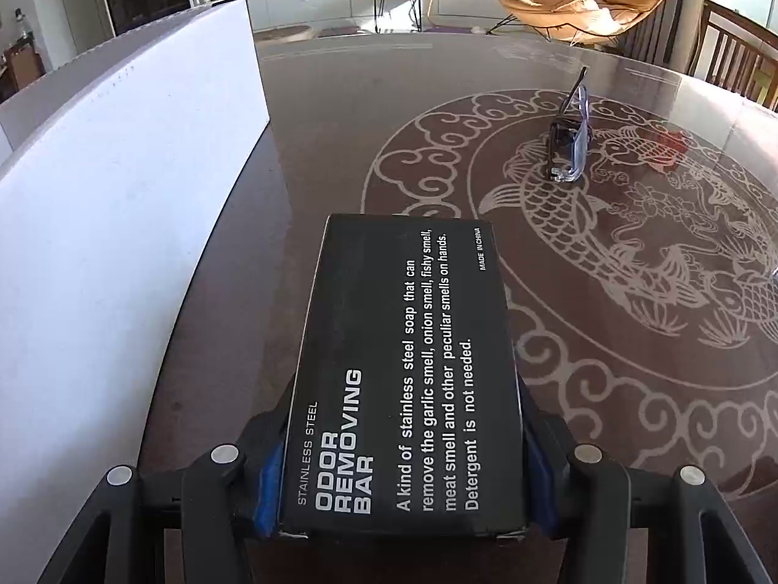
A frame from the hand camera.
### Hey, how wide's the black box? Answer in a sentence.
A grasp on the black box requires a jaw opening of about 57mm.

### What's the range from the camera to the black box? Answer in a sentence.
The depth of the black box is 84mm.

